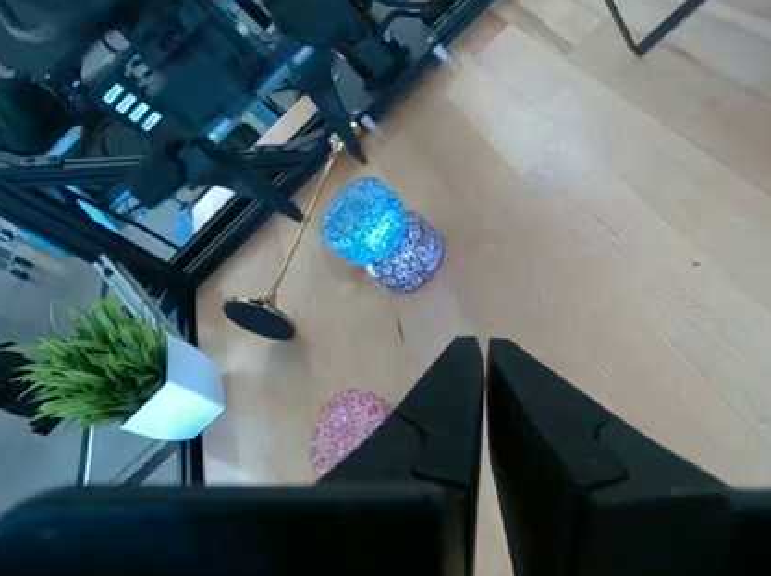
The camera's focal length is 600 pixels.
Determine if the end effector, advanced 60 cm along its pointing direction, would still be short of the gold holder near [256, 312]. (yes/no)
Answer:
no
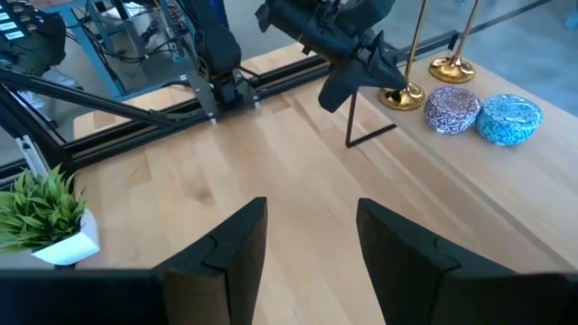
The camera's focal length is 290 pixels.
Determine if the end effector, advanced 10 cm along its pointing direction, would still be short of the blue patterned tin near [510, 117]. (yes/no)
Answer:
yes
